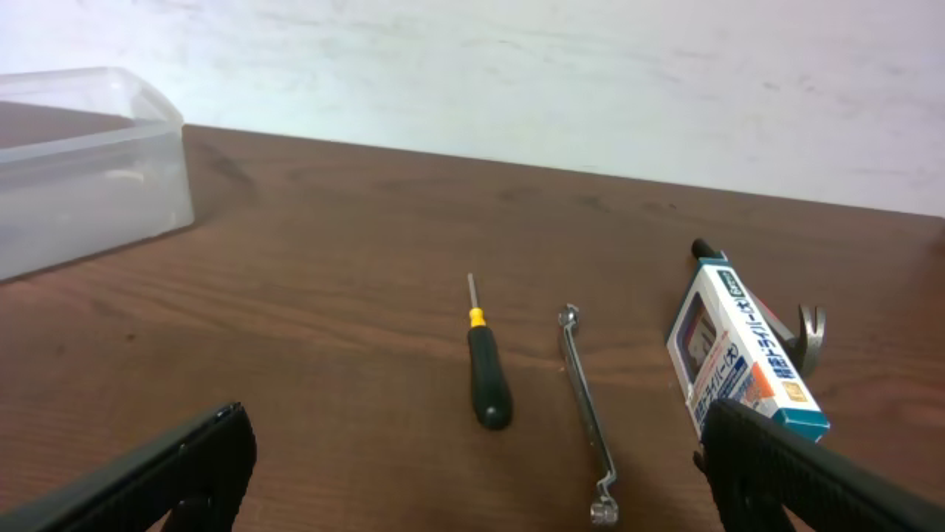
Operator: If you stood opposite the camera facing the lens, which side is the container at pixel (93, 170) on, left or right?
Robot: Right
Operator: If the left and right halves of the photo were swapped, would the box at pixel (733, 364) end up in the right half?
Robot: No
